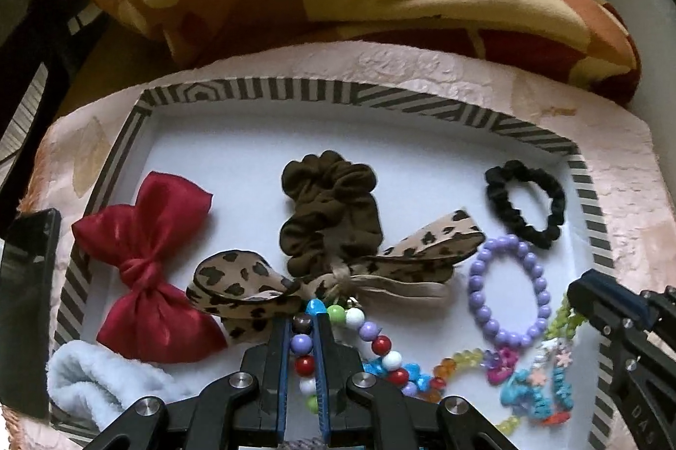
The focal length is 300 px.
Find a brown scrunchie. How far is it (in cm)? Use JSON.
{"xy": [331, 188], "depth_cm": 15.0}
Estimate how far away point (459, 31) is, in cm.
18.9
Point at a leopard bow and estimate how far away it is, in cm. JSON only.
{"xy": [235, 285], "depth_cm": 11.1}
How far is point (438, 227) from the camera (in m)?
0.132
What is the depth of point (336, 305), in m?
0.133
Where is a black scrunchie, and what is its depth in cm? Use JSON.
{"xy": [516, 170], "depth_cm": 16.3}
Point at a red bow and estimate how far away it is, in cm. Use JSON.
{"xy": [154, 323], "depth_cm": 13.7}
